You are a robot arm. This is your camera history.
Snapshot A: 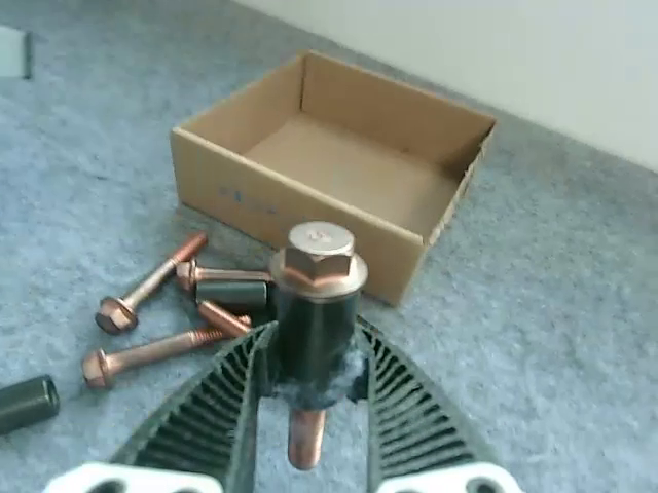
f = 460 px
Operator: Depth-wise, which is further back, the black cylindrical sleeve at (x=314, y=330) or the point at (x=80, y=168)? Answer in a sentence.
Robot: The point at (x=80, y=168) lies farther out.
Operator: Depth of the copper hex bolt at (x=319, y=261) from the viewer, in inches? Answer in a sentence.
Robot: That's 3.6 in.
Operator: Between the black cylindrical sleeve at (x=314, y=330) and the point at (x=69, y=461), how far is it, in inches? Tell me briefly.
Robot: About 5.6 in apart.
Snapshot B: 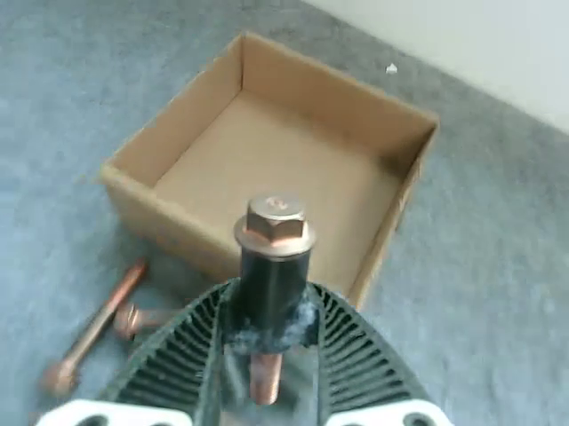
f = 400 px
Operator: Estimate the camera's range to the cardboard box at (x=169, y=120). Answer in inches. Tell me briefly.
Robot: Depth: 9.7 in.
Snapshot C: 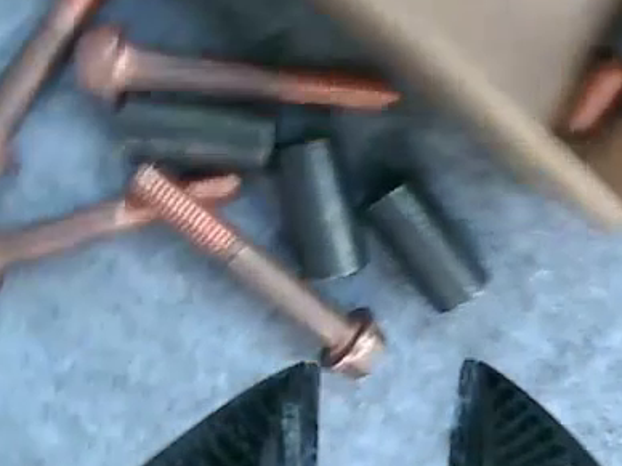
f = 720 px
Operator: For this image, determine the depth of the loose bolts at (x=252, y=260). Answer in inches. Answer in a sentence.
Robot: Its depth is about 7.0 in.
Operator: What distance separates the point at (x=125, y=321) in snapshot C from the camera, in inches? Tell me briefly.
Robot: 7.6 in from the camera.
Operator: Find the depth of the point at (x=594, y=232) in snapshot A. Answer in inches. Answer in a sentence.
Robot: Its depth is about 12.7 in.
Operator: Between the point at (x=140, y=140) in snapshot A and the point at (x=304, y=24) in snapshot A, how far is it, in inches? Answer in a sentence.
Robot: The distance is about 10.0 in.
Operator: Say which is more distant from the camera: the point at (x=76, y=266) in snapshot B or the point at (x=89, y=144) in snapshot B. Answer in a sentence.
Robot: That's the point at (x=89, y=144) in snapshot B.
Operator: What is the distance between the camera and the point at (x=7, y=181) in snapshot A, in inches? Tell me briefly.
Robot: Close to 10.9 in.
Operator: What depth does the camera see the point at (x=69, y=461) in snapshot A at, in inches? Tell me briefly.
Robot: Estimated at 7.0 in.
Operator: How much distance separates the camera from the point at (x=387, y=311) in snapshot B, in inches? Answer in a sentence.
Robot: I'd estimate 9.6 in.
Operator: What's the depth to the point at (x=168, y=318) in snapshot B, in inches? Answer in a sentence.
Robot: Its depth is about 8.7 in.
